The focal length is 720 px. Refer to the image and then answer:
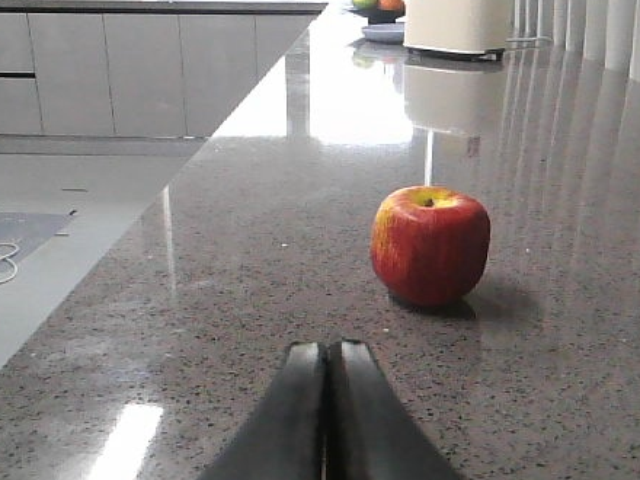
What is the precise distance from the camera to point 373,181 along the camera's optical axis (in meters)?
0.690

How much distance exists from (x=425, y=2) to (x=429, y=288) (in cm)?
129.0

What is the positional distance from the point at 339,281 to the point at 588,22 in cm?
130.9

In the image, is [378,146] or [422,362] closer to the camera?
[422,362]

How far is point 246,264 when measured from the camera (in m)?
0.496

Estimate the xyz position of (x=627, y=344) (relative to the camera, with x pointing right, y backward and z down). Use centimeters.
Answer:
(16.8, -39.7, 5.7)

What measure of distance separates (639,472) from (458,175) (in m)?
0.435

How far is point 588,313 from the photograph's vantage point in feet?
1.408

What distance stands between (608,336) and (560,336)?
0.027 metres

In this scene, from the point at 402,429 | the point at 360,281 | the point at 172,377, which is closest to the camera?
the point at 402,429

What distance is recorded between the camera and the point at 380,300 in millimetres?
443

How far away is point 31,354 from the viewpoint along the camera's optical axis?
0.383m

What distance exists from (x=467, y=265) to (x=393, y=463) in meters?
0.343

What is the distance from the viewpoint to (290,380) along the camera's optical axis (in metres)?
0.108

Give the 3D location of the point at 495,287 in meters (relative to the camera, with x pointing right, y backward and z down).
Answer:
(0.112, -0.462, 0.030)

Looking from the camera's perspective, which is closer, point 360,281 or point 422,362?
point 422,362

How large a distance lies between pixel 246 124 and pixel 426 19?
0.801 m

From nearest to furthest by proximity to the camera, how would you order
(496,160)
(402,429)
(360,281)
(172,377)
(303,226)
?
(402,429) < (172,377) < (360,281) < (303,226) < (496,160)

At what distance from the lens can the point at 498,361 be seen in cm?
37.8

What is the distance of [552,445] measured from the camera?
31.4cm

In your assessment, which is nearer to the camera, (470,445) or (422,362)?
(470,445)

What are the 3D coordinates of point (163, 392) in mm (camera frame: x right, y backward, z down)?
(-75, -351, 73)

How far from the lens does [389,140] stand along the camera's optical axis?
2.781 feet
